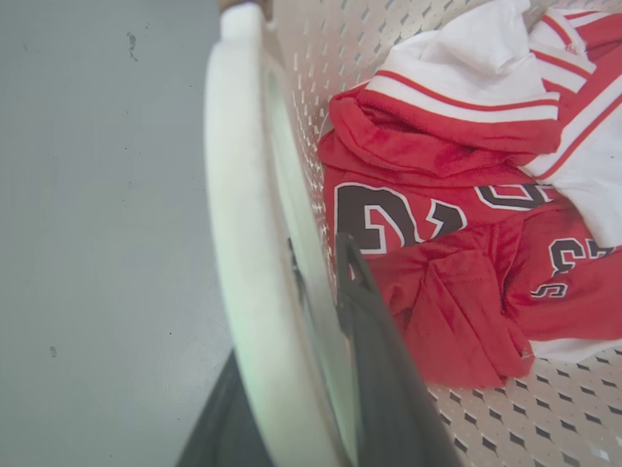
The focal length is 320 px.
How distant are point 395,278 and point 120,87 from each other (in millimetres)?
444

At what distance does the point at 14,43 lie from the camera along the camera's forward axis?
1.437 feet

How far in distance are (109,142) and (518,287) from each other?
1.612 ft

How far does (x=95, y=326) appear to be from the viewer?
15.64 inches

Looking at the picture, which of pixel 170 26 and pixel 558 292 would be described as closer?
pixel 558 292

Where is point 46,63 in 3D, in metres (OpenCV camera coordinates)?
(-0.370, -0.236, 0.436)

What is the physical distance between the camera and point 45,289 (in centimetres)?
42.8

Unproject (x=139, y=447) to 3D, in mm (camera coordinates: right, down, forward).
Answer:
(-170, 213, 321)

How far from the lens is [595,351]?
0.21 metres

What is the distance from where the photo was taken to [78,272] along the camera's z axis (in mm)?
426

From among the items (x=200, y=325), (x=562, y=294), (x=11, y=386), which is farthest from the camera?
(x=11, y=386)

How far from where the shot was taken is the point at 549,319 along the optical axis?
21.4 centimetres

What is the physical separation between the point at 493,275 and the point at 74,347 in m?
0.49

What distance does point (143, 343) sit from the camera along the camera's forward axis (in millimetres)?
346

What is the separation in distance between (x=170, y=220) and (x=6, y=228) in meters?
0.27

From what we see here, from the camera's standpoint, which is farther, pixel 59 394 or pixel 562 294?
pixel 59 394

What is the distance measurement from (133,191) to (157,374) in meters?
0.22

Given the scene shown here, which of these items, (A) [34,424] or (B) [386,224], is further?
(A) [34,424]

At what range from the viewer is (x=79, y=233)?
1.403ft

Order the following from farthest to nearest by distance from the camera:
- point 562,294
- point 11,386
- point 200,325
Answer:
point 11,386 → point 200,325 → point 562,294

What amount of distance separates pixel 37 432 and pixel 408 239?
449 millimetres

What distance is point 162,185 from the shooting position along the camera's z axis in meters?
0.37

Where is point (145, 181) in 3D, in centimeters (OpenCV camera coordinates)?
(-19.9, -6.2, 39.0)
